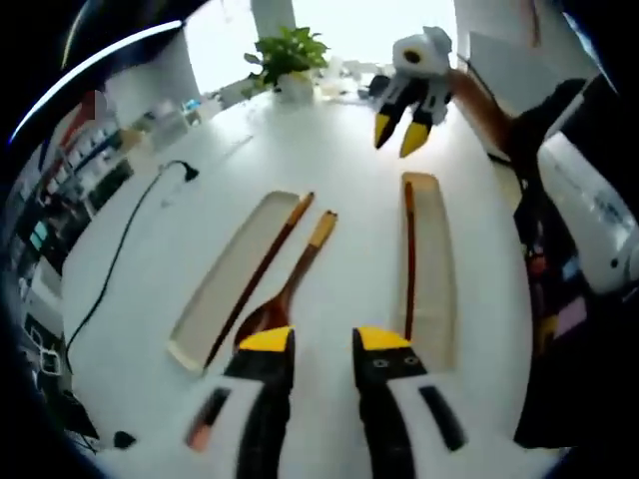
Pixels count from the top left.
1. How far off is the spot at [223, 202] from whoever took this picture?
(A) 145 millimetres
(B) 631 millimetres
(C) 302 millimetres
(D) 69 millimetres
C
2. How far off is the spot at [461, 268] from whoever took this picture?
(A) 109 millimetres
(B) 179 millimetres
B
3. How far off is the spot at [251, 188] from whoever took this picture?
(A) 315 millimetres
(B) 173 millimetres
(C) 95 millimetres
A
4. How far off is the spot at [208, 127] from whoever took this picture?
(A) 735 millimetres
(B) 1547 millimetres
A
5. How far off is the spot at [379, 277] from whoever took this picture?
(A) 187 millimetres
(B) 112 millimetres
A
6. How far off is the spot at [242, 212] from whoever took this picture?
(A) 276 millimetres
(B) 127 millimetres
A
